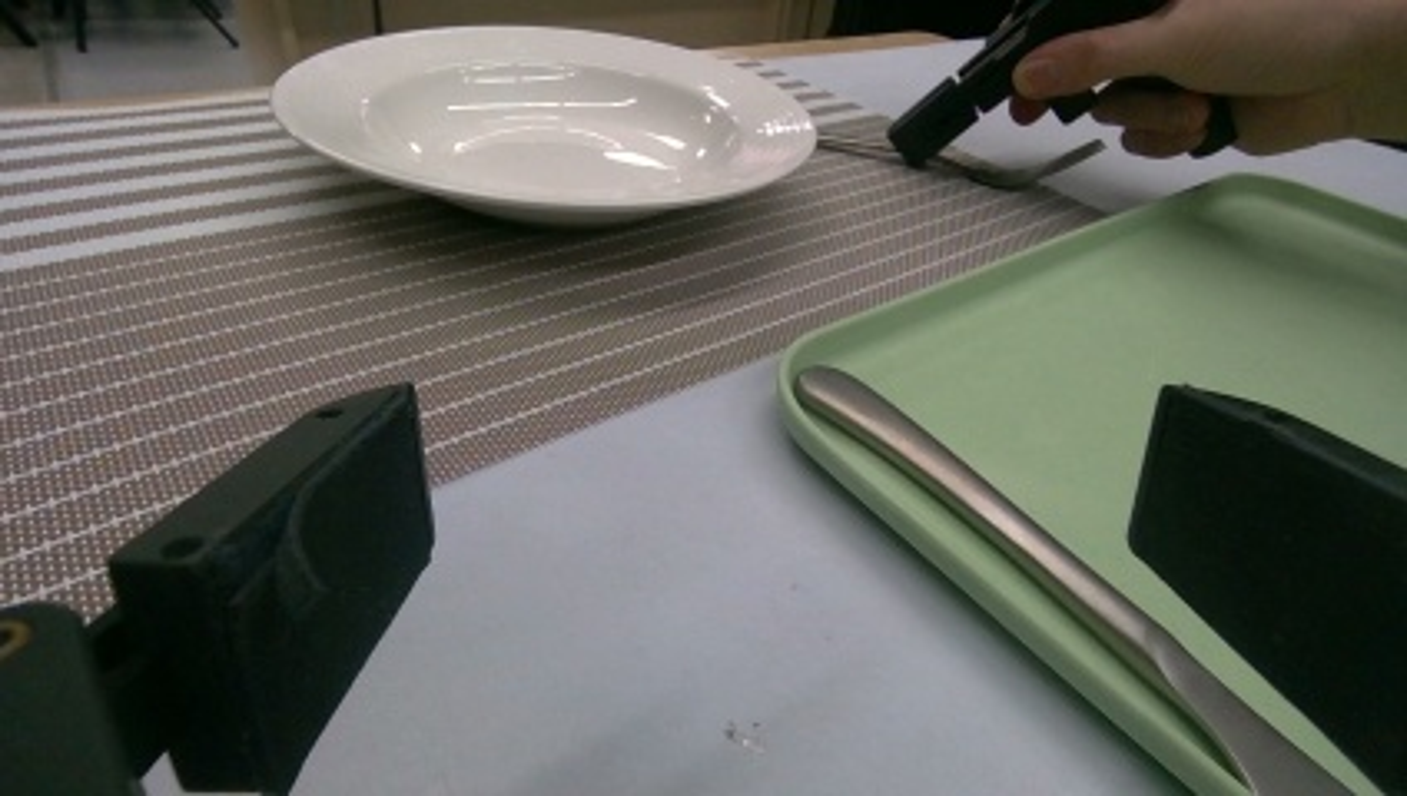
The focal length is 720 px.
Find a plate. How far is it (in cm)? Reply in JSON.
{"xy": [542, 117], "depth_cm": 34.4}
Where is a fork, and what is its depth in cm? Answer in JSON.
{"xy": [993, 164], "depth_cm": 39.8}
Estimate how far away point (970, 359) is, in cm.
23.7
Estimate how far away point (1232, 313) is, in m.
0.285
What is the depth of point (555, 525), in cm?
16.9
